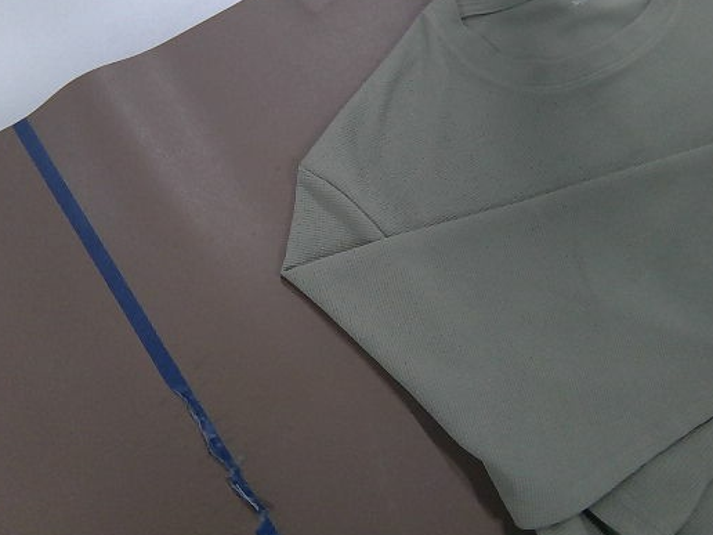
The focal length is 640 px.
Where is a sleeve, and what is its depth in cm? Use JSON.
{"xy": [571, 326], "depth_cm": 39.3}
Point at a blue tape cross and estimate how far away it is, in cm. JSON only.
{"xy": [267, 534], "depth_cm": 35.3}
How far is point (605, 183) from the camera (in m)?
0.420
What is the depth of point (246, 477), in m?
0.360
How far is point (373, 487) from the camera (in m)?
0.363
